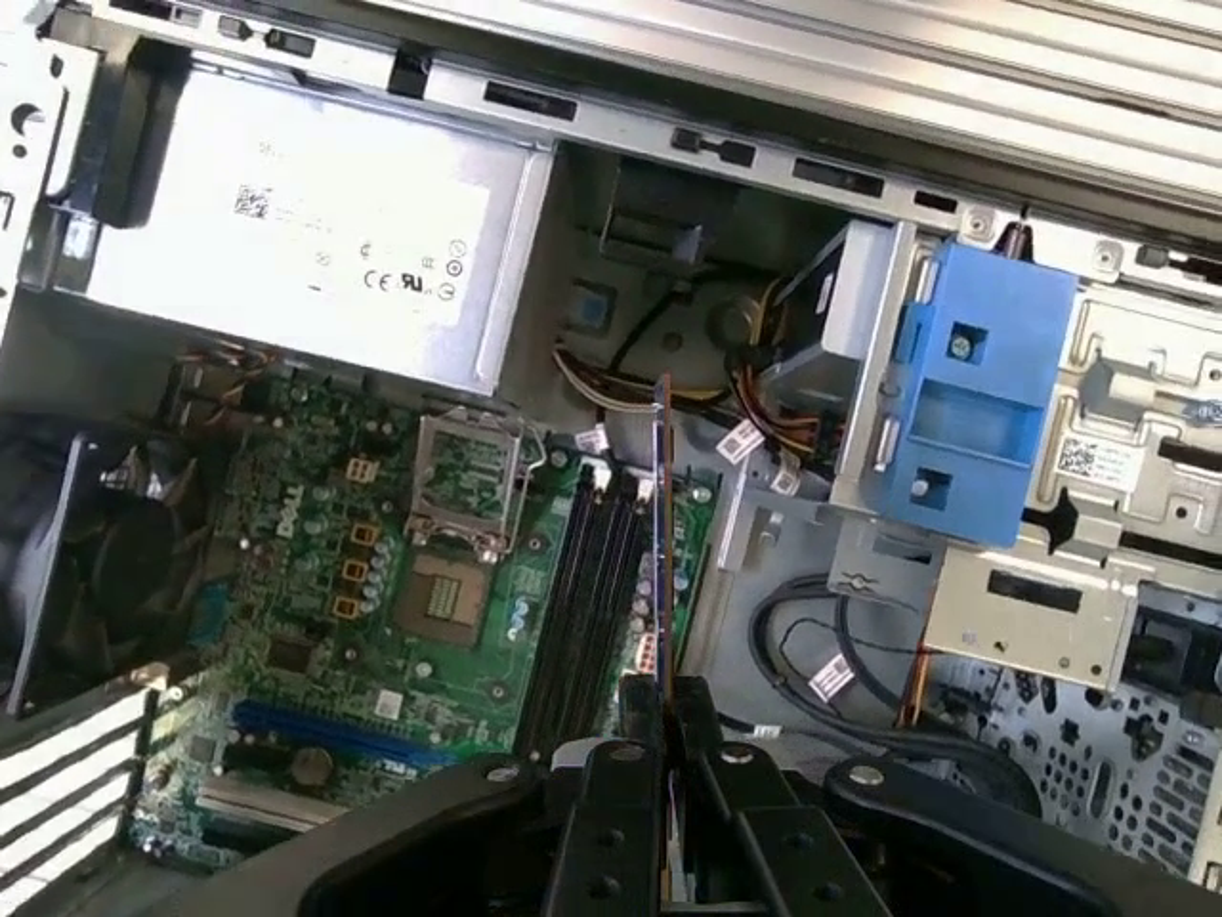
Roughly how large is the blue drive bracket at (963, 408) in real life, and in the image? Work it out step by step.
Real span: about 8.1 cm
Endpoints: (934, 530), (1001, 256)
Span in pixels = sqrt((1001 - 934)^2 + (530 - 256)^2) = 282 px
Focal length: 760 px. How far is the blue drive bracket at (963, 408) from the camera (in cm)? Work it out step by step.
Depth = focal length * real span / span in pixels = 760 * 8.1 / 282 = 21.8 cm
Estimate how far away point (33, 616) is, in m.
0.227
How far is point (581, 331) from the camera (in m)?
0.377
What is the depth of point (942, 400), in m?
0.221
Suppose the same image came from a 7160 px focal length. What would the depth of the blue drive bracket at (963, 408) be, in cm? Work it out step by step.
Depth = focal length * real span / span in pixels = 7160 * 8.1 / 282 = 205.7 cm
